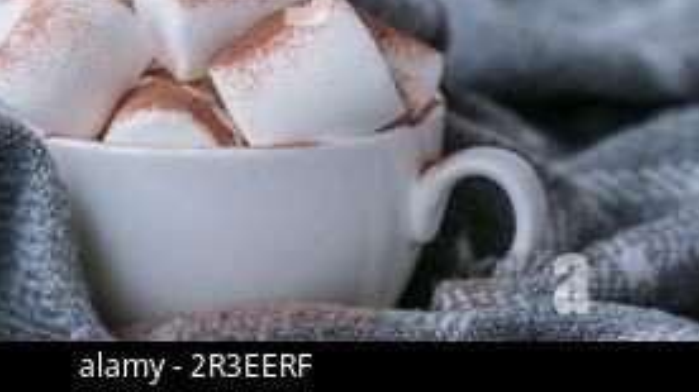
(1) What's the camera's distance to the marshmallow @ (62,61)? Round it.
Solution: 61cm
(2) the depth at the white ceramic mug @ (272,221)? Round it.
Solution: 60cm
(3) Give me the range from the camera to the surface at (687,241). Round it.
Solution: 64cm
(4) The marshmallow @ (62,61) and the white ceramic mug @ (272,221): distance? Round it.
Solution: 5cm
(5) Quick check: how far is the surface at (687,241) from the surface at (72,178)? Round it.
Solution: 14cm
